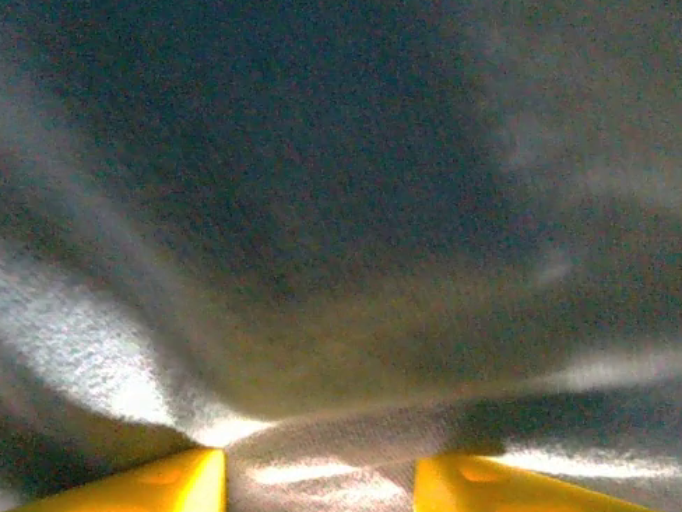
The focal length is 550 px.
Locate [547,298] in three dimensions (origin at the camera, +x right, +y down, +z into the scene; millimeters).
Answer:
(27, 6, 72)

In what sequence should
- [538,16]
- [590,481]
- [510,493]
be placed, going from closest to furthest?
[538,16] < [510,493] < [590,481]

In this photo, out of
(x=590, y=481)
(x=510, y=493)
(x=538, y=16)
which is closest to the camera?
(x=538, y=16)

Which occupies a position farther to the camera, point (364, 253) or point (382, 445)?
point (382, 445)

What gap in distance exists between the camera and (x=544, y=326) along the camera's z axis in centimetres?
7.5

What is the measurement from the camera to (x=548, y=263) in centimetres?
6.9

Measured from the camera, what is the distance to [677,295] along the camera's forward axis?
0.073 metres

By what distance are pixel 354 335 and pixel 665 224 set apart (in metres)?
0.040

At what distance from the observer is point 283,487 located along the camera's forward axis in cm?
9.4

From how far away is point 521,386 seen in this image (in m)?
0.082

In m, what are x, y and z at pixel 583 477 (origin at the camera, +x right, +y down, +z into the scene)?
(0.042, 0.039, 0.096)

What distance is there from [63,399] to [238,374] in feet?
0.090

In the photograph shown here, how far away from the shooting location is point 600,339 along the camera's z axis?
77 millimetres

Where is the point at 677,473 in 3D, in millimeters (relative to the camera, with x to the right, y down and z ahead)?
(58, 38, 96)

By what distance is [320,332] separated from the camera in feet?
0.244

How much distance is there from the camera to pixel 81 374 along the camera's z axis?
77 millimetres

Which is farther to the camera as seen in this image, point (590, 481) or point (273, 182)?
point (590, 481)

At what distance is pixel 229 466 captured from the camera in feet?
0.297

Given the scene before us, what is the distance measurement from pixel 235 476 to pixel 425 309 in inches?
1.83

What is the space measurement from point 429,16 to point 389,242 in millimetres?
26

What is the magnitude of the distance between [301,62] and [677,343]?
0.210 ft

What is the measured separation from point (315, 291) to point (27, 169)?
0.036 meters

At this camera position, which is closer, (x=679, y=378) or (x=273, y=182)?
(x=273, y=182)
